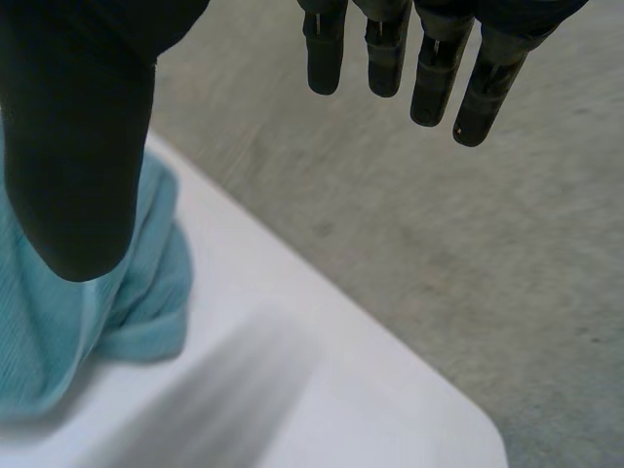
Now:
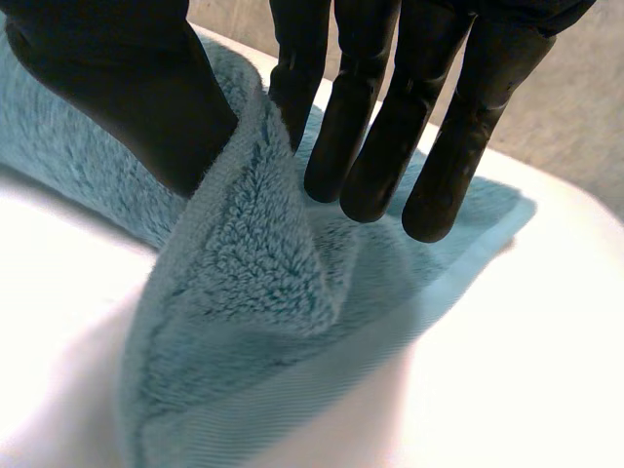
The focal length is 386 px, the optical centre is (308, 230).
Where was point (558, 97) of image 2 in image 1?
[486, 335]
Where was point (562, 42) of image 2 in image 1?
[496, 293]
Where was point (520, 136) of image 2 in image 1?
[449, 356]
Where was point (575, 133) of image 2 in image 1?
[497, 370]
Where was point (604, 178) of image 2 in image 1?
[516, 418]
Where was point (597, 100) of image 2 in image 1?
[518, 350]
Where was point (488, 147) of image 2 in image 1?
[420, 356]
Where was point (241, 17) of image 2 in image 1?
[234, 175]
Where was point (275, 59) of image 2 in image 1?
[252, 221]
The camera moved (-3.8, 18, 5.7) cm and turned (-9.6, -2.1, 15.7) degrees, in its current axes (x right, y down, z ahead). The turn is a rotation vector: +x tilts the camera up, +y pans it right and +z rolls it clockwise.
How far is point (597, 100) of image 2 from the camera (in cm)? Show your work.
In image 1: (518, 350)
Lens distortion: small
Without the rotation = (518, 350) rotated by (9.6, 2.1, -15.7) degrees = (547, 223)
Parallax in y = 223 - 100 = 123 px
Pixels from centre = 223 - 230 = -7 px
Depth = (focal length * move down - pixels from centre * move ahead) / parallax = (386 * 18 - (-7) * 5.7) / 123 = (6948 - (-39.9)) / 123 = 6987.9 / 123 = 56.8 cm
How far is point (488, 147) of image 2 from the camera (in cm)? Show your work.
In image 1: (420, 356)
Lens distortion: small
Without the rotation = (420, 356) rotated by (9.6, 2.1, -15.7) degrees = (452, 254)
Parallax in y = 254 - 147 = 107 px
Pixels from centre = 254 - 230 = 24 px
Depth = (focal length * move down - pixels from centre * move ahead) / parallax = (386 * 18 - 24 * 5.7) / 107 = (6948 - 136.8) / 107 = 6811.2 / 107 = 63.7 cm
